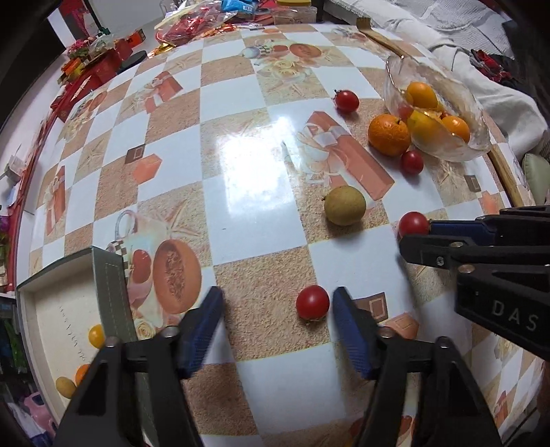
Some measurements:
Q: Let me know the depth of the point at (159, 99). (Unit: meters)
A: Maybe 0.19 m.
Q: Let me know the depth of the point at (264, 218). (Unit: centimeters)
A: Estimated at 14 cm.
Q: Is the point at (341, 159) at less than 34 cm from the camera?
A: Yes.
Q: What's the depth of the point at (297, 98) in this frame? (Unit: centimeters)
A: About 17 cm from the camera.
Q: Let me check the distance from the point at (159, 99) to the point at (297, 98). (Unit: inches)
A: approx 7 in
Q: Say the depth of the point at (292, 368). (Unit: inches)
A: 5 in, roughly.
